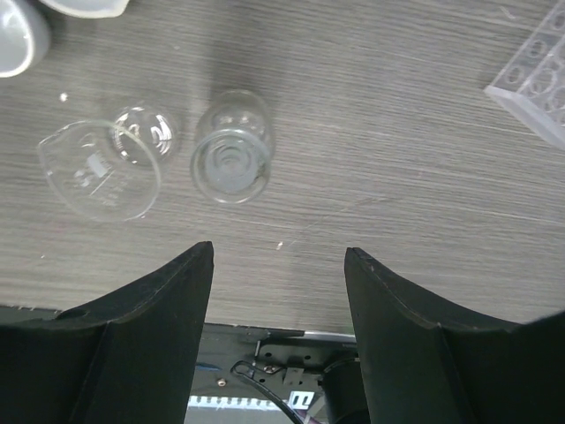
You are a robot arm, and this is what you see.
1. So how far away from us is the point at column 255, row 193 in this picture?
~0.167 meters
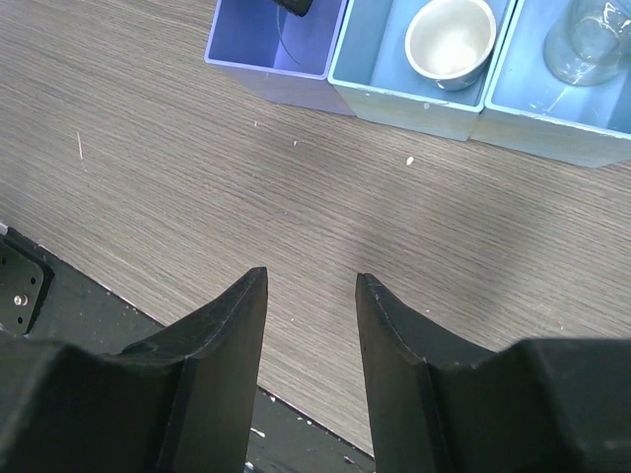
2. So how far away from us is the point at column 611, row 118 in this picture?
~0.211 meters
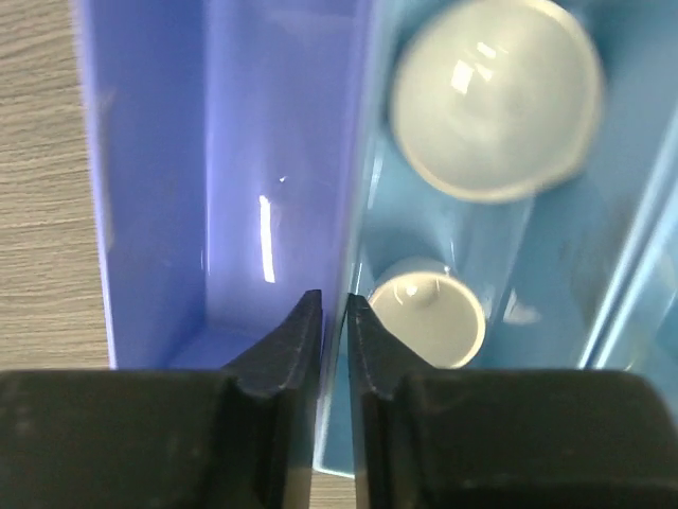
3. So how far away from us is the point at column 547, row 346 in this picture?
~0.160 meters
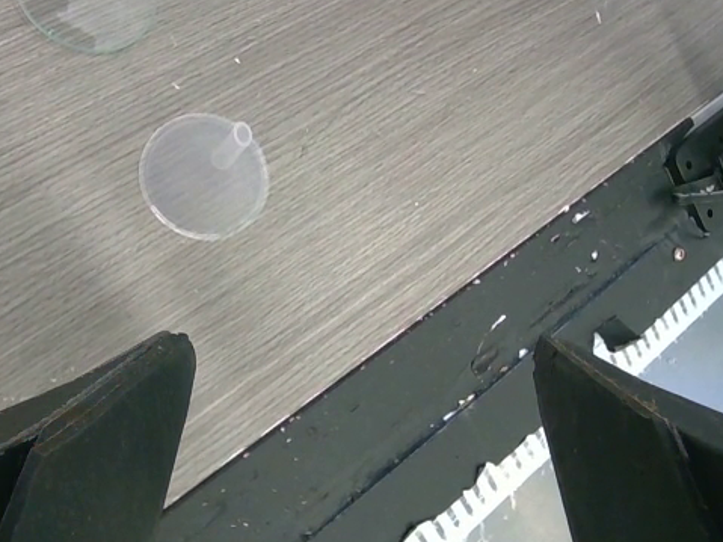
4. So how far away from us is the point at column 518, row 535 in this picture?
~0.371 meters
